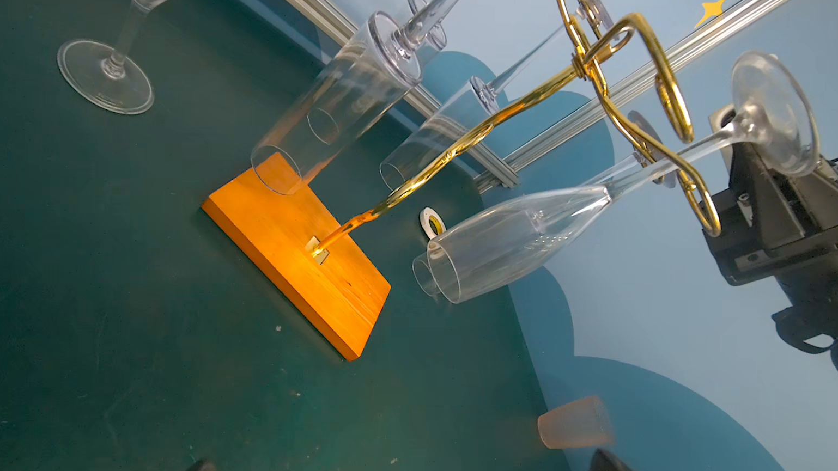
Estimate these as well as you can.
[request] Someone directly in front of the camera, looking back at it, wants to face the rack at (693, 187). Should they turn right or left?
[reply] left
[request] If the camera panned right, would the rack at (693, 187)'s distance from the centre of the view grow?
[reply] no
